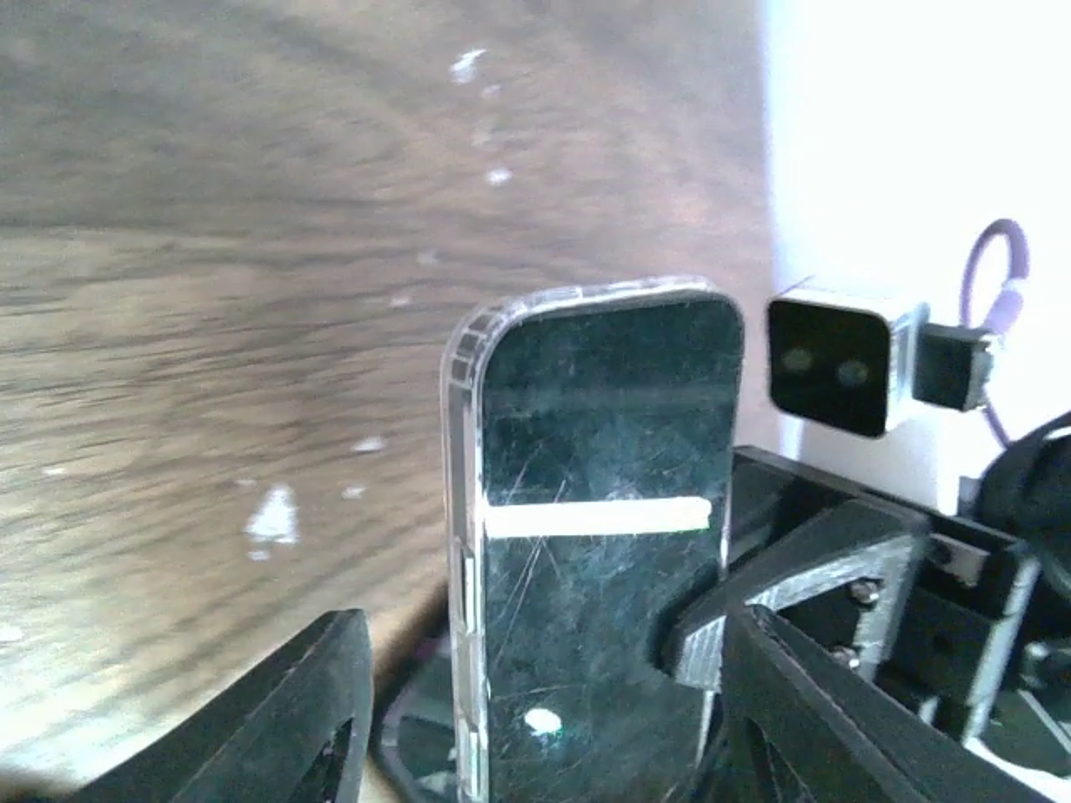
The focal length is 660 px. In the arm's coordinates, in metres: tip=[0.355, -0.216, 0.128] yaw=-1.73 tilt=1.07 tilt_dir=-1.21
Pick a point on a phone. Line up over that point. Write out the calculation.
Phone: pixel (559, 368)
Where the gripper would land: (133, 556)
Offset right in the picture ≈ 0.013 m
Offset up in the picture ≈ 0.042 m
Picture right, in the arm's axes = (cos(yaw), sin(yaw)) = (cos(-1.73), sin(-1.73)) = (-0.159, -0.987)
Picture up, in the arm's axes = (-sin(yaw), cos(yaw)) = (0.987, -0.159)
Move = offset right × picture right + offset up × picture up = 0.013 × (-0.159, -0.987) + 0.042 × (0.987, -0.159) = (0.039, -0.020) m
Target = tip + move = (0.355, -0.216) + (0.039, -0.020) = (0.394, -0.236) m
Distance to move = √(0.039² + (-0.020)²) = 0.044 m
Lined up before moving (within 0.02 m)? 0.044 ≥ 0.02, so no
